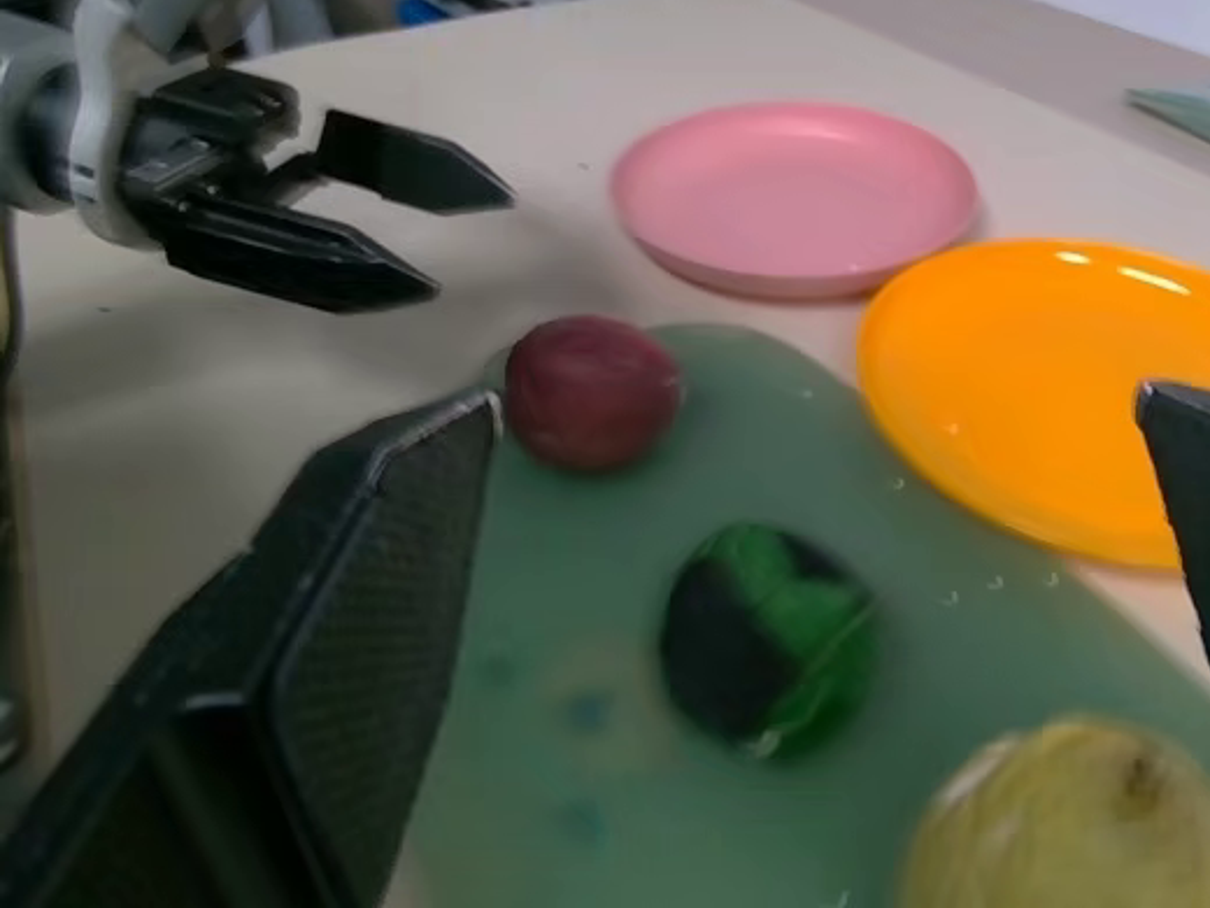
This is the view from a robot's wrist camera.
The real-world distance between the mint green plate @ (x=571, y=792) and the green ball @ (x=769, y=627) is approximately 76 mm.
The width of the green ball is 56 mm.
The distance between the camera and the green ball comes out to 227 mm.
